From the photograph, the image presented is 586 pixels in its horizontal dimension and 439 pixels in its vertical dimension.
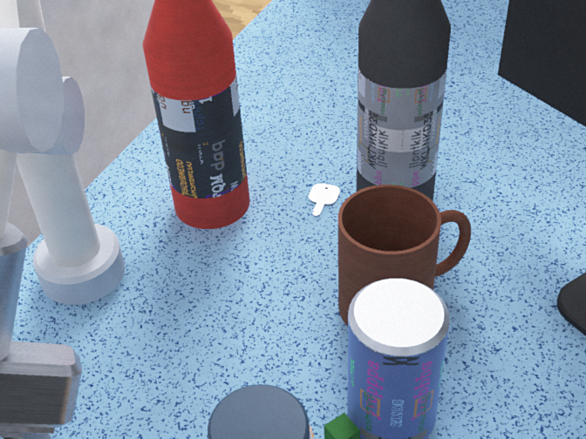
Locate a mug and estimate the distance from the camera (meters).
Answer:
(392,231), 0.675 meters

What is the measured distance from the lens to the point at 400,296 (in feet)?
1.750

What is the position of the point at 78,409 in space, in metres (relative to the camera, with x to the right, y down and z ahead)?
(-0.169, 0.150, 0.622)

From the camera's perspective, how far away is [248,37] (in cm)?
102.6

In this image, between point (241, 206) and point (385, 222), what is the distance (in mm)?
163

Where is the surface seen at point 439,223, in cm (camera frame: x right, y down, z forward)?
(11.2, 0.3, 60.9)

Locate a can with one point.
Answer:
(396, 359)

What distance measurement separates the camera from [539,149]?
2.734 ft

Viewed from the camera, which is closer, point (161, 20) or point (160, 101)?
point (161, 20)

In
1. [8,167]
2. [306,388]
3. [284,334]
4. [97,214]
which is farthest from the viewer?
[97,214]

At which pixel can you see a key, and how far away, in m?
(323, 197), 0.789 m

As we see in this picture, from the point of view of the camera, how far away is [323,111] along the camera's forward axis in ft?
2.954

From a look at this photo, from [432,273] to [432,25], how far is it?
196 millimetres

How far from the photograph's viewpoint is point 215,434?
1.463ft

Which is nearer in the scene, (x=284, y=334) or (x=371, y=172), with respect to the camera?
(x=284, y=334)

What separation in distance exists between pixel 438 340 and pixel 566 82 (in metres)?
0.280

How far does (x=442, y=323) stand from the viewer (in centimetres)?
51.6

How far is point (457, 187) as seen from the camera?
795 millimetres

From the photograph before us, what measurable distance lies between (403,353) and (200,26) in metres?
0.308

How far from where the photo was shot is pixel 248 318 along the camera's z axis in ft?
2.241
